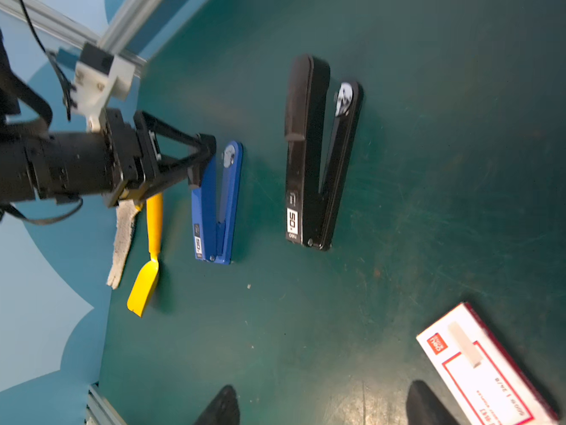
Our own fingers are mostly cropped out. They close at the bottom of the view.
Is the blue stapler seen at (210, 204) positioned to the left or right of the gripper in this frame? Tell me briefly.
Left, as far as I can tell.
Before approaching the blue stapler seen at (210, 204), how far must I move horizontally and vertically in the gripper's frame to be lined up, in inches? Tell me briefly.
It's 5.1 inches left and 1.6 inches down.
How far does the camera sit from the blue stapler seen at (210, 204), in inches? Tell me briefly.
I'd say 14.1 inches.
